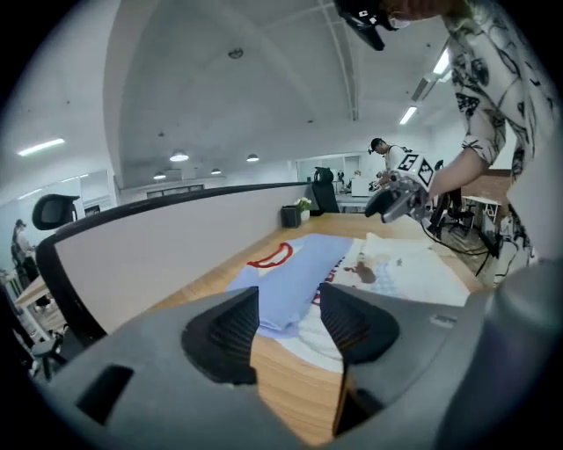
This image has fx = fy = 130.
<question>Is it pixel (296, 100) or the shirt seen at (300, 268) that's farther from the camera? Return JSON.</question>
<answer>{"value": "pixel (296, 100)"}</answer>
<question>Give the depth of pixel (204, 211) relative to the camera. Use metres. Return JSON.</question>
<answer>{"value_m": 0.370}</answer>
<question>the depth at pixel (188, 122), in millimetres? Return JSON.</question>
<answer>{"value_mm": 2816}</answer>
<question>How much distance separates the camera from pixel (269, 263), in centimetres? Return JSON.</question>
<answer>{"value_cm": 41.5}</answer>
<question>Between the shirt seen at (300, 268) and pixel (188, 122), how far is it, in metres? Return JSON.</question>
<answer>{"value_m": 4.851}</answer>
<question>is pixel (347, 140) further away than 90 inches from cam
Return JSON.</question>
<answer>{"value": true}</answer>
